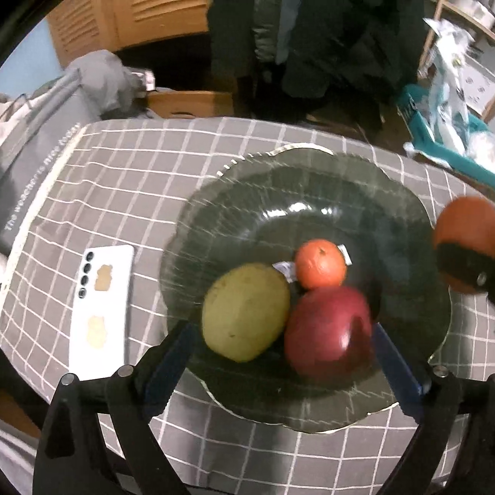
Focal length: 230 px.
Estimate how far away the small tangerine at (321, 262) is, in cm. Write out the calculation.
Real size ≈ 4.1 cm
Edge pixels: (295, 267), (344, 259)
Size in the image = √((344 - 295)² + (267 - 259)²) = 50 px
Depth = focal length · real size / size in the image = 230 · 4.1 / 50 = 18.9 cm
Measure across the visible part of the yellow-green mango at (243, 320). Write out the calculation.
Real size ≈ 7.5 cm
Edge pixels: (235, 361), (255, 262)
Size in the image = √((255 - 235)² + (361 - 262)²) = 101 px
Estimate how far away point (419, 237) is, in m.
0.194
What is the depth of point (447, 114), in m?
0.363
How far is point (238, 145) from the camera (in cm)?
26.1
